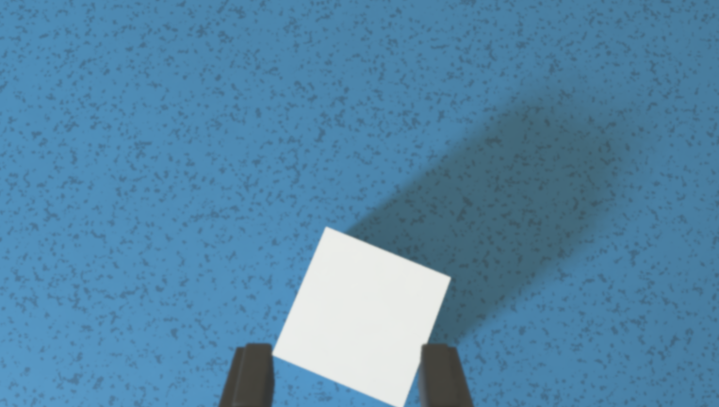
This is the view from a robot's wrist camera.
Measured from the camera, the cube at 362,317 is twenty centimetres away.
Relative to the camera, the point at 467,161 sits at a depth of twenty-seven centimetres.
Measured in 3D, the distance from the cube at 362,317 to the point at 585,229 is twelve centimetres.
The image puts the point at 482,132 at a depth of twenty-seven centimetres.
In the real scene, the point at 295,352 and the point at 344,21 are separated by sixteen centimetres, point to point.
The estimated depth of the point at 295,352 from the camera is twenty centimetres.
The estimated depth of the point at 699,401 from the camera is twenty-five centimetres.
The camera is separated from the point at 585,229 by twenty-six centimetres.
